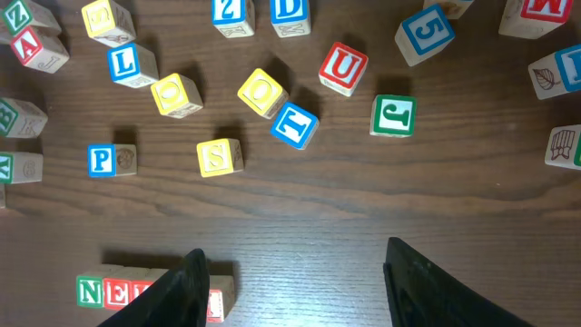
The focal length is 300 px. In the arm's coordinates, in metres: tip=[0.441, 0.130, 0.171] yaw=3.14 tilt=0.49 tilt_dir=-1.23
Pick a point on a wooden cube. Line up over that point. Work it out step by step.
Wooden cube: at (110, 27)
Where the gripper would land: (322, 206)
Offset right in the image ≈ -0.193 m
Offset up in the image ≈ 0.164 m
Image right, in the arm's axes = (cos(yaw), sin(yaw)) = (cos(3.14), sin(3.14)) = (-1.000, 0.002)
Image up, in the arm's axes = (-sin(yaw), cos(yaw)) = (-0.002, -1.000)
Move = offset right × image right + offset up × image up = -0.193 × (-1.000, 0.002) + 0.164 × (-0.002, -1.000) = (0.193, -0.164) m
Target = tip + move = (0.441, 0.130) + (0.193, -0.164) = (0.634, -0.034) m
Distance to move = √(0.193² + (-0.164)²) = 0.253 m
Already lined up (within 0.02 m)? 0.253 ≥ 0.02, so no
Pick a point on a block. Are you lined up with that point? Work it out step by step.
Block: at (343, 67)
Where the gripper would land: (322, 206)
Offset right in the image ≈ 0.019 m
Offset up in the image ≈ 0.115 m
Image right, in the arm's axes = (cos(yaw), sin(yaw)) = (cos(3.14), sin(3.14)) = (-1.000, 0.002)
Image up, in the arm's axes = (-sin(yaw), cos(yaw)) = (-0.002, -1.000)
Move = offset right × image right + offset up × image up = 0.019 × (-1.000, 0.002) + 0.115 × (-0.002, -1.000) = (-0.019, -0.115) m
Target = tip + move = (0.441, 0.130) + (-0.019, -0.115) = (0.422, 0.015) m
Distance to move = √((-0.019)² + (-0.115)²) = 0.117 m
Lined up (within 0.02 m)? 0.117 ≥ 0.02, so no
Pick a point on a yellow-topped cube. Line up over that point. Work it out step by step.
Yellow-topped cube: at (263, 94)
Where the gripper would land: (322, 206)
Offset right in the image ≈ -0.046 m
Offset up in the image ≈ 0.096 m
Image right, in the arm's axes = (cos(yaw), sin(yaw)) = (cos(3.14), sin(3.14)) = (-1.000, 0.002)
Image up, in the arm's axes = (-sin(yaw), cos(yaw)) = (-0.002, -1.000)
Move = offset right × image right + offset up × image up = -0.046 × (-1.000, 0.002) + 0.096 × (-0.002, -1.000) = (0.046, -0.096) m
Target = tip + move = (0.441, 0.130) + (0.046, -0.096) = (0.487, 0.034) m
Distance to move = √(0.046² + (-0.096)²) = 0.106 m
Already lined up (within 0.02 m)? 0.106 ≥ 0.02, so no
